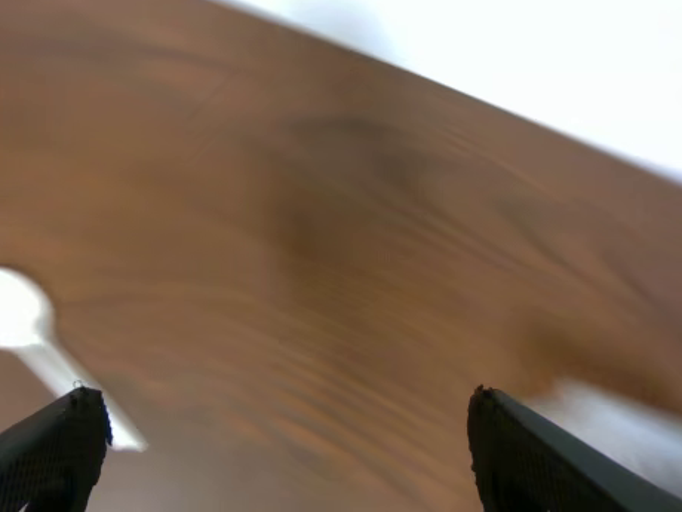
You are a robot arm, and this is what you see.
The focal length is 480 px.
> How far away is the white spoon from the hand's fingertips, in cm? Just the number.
32.3
